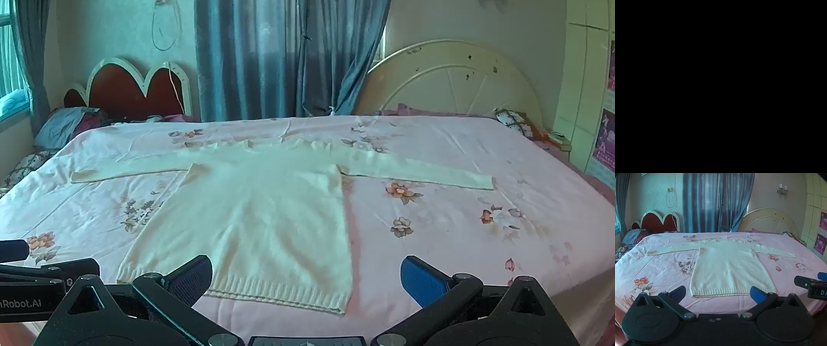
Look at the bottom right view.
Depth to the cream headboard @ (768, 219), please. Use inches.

around 76.2 in

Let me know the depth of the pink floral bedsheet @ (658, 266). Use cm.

around 48.5 cm

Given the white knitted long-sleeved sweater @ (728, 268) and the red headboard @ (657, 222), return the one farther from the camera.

the red headboard

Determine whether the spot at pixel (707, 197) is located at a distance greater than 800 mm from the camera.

yes

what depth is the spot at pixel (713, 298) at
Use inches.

around 13.4 in

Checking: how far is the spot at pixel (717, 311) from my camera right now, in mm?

around 302 mm

